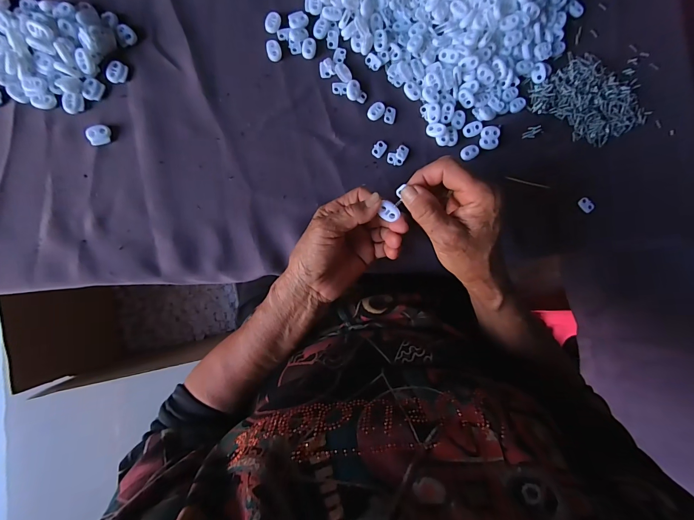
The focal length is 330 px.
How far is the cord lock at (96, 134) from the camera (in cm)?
33.3
